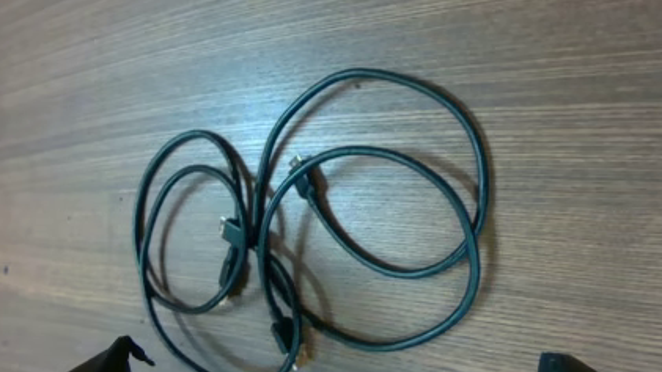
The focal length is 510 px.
Q: point <334, 129> or point <637, 364> nearer to camera
A: point <637, 364>
Q: Depth ordering question: point <302, 14> in front of point <54, 240> relative to the camera?
A: yes
Q: Which is closest to the camera between point <151, 218> and point <285, 251>?
A: point <285, 251>
Q: What is the depth value of point <365, 13> (centimeters)?
A: 31.7cm
